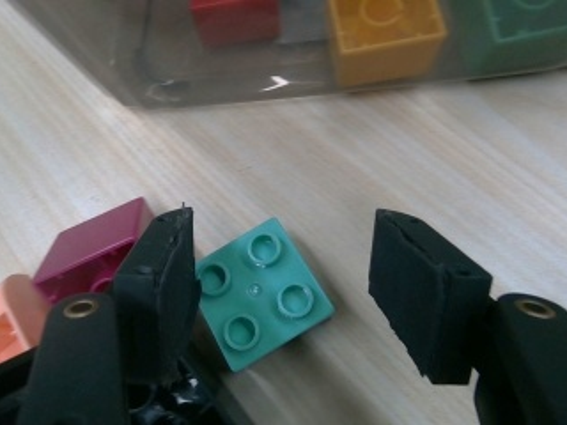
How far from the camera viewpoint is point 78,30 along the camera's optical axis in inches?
4.01

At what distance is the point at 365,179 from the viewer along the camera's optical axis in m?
0.14

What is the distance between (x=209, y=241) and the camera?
0.13 m

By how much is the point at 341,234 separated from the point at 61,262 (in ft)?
0.28

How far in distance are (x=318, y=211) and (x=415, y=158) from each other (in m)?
0.04

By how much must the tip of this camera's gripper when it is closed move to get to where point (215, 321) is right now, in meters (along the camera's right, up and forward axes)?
(-0.016, -0.021, -0.017)

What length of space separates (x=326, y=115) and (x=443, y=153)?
0.139 feet

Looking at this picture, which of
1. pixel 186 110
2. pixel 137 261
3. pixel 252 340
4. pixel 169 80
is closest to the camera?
pixel 137 261

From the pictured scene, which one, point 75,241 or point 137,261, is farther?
point 75,241

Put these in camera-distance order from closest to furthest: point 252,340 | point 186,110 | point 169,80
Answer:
point 252,340
point 169,80
point 186,110

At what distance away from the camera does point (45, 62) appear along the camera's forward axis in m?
0.16

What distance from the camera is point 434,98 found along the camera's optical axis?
0.472 feet

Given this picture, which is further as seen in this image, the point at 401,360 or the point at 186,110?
the point at 186,110

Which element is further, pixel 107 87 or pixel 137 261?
pixel 107 87

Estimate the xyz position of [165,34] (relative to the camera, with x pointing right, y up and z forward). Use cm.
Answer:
(-3.3, 5.0, 10.6)

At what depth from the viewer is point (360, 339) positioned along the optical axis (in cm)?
11.8

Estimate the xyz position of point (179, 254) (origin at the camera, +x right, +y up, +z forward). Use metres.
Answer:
(-0.021, -0.009, 0.077)

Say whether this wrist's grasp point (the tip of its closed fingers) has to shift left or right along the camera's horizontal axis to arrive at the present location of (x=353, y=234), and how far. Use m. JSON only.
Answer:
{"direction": "right", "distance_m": 0.024}

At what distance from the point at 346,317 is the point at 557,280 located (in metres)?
0.06

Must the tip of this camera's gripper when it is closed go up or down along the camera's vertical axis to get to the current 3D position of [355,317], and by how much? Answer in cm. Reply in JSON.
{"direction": "down", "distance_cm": 2.6}

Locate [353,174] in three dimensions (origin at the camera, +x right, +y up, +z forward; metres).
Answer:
(0.024, 0.013, 0.136)

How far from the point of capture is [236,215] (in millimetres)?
134

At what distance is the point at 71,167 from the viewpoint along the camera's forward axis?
14.5 cm

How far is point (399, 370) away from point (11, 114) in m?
0.18

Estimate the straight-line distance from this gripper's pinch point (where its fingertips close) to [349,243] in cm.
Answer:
2.7

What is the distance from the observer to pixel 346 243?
5.04 inches

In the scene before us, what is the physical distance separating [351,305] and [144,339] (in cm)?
7.2
